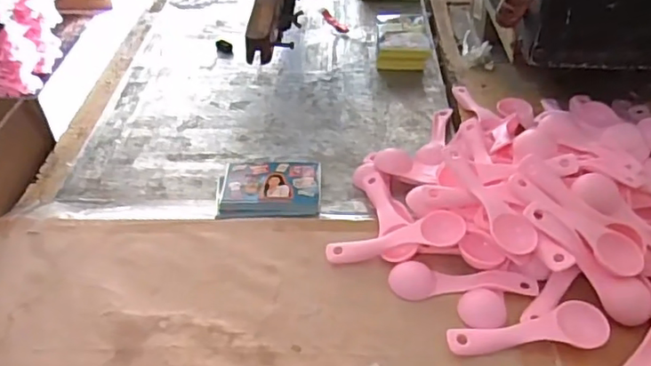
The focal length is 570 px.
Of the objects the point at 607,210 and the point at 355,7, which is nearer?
the point at 607,210

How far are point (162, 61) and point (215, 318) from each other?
43.5 centimetres

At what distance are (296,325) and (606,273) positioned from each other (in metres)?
0.230

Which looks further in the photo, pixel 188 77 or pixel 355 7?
pixel 355 7

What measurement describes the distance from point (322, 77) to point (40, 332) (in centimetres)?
43.2

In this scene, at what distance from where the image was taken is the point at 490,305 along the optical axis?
430 millimetres

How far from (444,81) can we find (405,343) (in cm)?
38.7

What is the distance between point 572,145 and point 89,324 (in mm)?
436

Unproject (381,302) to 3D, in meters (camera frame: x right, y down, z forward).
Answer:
(0.043, 0.092, 0.438)

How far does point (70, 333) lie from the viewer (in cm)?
42.3

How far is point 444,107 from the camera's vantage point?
0.651 metres

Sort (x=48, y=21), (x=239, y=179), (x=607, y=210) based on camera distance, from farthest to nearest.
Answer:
1. (x=48, y=21)
2. (x=239, y=179)
3. (x=607, y=210)

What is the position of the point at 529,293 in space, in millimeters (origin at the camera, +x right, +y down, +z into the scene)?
(156, 85, 435)

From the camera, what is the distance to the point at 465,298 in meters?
0.434

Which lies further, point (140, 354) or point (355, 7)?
point (355, 7)

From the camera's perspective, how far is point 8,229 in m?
0.514

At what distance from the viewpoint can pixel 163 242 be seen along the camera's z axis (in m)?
0.494

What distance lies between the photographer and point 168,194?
0.551 meters

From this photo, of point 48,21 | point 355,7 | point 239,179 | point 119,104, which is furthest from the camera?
point 48,21

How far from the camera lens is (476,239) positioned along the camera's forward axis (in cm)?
45.3

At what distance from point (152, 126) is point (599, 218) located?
0.460 m

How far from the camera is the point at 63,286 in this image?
18.14 inches

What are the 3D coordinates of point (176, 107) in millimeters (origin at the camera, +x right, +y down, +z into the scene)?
(-175, -89, 667)
